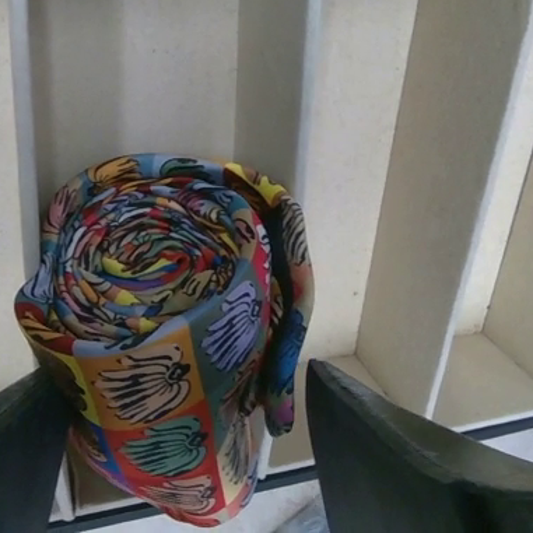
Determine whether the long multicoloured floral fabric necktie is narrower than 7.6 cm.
yes
